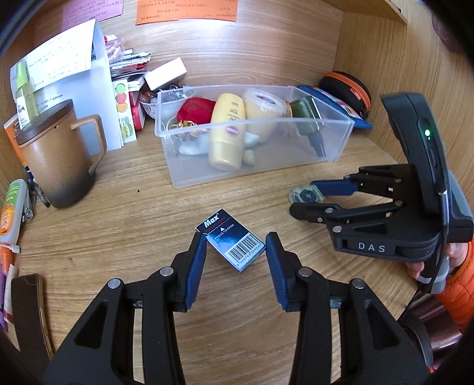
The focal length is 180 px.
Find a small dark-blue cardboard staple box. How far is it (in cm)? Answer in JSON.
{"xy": [234, 243], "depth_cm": 12.1}
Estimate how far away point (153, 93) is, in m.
0.265
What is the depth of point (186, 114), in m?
0.215
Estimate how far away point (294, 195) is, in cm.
18.9
